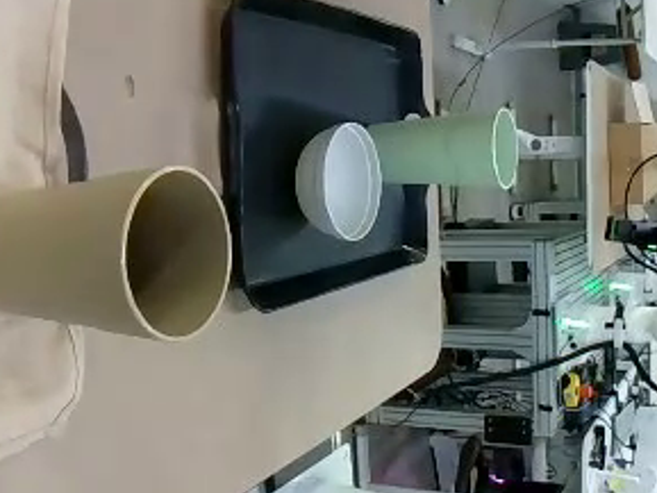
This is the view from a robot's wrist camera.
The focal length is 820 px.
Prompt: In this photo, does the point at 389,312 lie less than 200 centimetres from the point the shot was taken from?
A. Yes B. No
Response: A.

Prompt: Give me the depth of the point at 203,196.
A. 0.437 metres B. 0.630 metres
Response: A.

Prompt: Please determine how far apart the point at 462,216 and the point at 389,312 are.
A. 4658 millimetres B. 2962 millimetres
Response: B.

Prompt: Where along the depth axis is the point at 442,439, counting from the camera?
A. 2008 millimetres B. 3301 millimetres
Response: B.

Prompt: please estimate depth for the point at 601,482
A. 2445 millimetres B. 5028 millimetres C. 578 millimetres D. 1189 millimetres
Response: A.

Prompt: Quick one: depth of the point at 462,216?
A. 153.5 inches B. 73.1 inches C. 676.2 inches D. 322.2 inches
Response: A.

